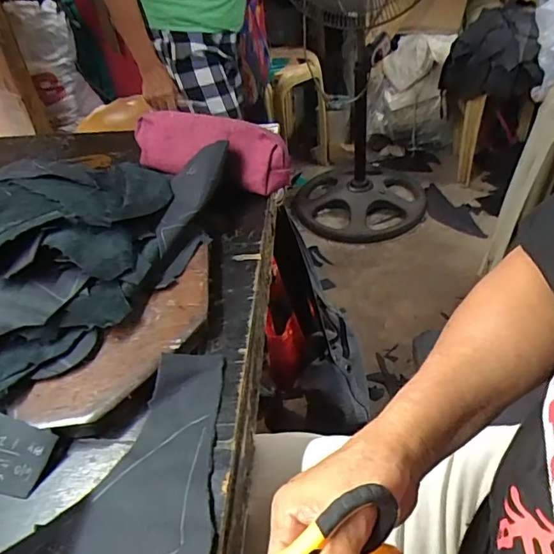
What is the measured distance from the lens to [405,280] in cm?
152.4

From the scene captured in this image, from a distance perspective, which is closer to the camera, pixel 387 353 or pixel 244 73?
pixel 387 353

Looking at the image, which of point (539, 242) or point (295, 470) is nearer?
point (539, 242)

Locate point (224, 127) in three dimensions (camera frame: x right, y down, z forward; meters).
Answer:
(-0.066, -0.187, 0.616)

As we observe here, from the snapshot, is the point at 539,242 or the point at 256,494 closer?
the point at 539,242

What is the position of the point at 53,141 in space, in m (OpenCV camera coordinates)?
(-0.363, -0.220, 0.798)

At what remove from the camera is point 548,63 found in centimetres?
137.9

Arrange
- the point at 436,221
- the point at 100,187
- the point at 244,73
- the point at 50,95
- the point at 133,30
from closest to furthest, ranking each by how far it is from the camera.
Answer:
the point at 100,187 → the point at 133,30 → the point at 244,73 → the point at 436,221 → the point at 50,95

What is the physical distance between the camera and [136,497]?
345 mm

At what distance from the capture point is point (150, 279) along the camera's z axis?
18.66 inches

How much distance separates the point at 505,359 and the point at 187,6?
1.16m

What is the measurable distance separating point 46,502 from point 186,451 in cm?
10.1

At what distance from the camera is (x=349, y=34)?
2.03 m

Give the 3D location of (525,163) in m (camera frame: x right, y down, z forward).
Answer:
(0.618, -0.283, 1.225)

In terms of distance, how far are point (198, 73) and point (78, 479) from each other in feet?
3.51

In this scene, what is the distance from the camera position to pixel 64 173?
55.9 cm

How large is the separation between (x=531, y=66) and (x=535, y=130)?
0.45 m

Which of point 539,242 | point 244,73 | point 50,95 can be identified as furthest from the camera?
point 50,95

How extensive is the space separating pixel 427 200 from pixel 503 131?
0.42 m

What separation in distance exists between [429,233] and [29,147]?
126.8 cm

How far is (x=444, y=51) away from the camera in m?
1.69

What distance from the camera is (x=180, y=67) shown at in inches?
47.79

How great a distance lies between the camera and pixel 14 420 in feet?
1.23
